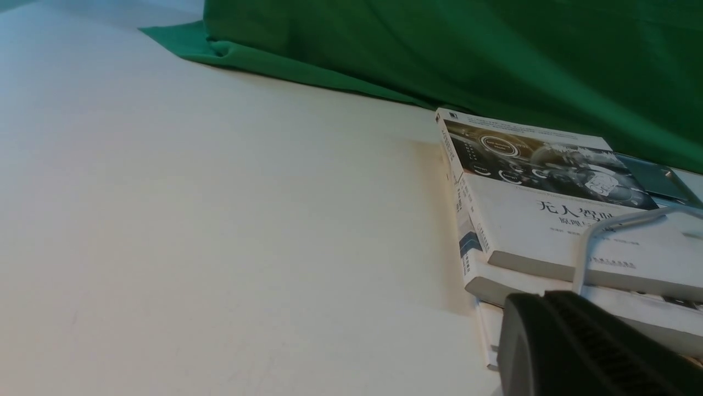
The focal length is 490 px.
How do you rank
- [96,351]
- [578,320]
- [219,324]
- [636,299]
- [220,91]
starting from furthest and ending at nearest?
[220,91]
[636,299]
[219,324]
[96,351]
[578,320]

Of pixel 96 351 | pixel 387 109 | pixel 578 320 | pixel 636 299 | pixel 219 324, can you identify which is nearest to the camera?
pixel 578 320

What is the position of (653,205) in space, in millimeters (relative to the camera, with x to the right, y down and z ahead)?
(250, 1, 416)

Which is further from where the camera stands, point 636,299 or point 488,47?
point 488,47

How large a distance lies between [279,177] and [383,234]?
0.094 meters

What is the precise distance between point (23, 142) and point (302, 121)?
8.80 inches

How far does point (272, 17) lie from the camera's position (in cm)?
51.7

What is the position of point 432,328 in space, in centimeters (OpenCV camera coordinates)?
(4.7, 7.4, 29.6)

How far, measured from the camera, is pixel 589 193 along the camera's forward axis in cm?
40.7

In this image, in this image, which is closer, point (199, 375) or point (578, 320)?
point (578, 320)

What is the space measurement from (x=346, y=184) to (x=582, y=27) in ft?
1.186

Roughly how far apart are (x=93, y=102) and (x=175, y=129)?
7.1 centimetres

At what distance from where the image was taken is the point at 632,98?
0.618 m

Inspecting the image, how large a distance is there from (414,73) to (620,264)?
332 millimetres

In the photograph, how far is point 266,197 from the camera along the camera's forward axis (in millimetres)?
362

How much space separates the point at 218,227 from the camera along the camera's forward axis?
32.3 centimetres

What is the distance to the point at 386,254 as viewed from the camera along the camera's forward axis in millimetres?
343

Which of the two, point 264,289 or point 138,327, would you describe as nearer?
point 138,327

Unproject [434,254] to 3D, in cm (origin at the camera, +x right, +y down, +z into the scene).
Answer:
(5.8, 3.6, 35.5)

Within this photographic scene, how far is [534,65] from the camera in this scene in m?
0.583

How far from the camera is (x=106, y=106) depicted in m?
0.407

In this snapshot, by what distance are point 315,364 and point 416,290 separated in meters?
0.091

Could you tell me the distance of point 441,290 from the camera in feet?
1.066
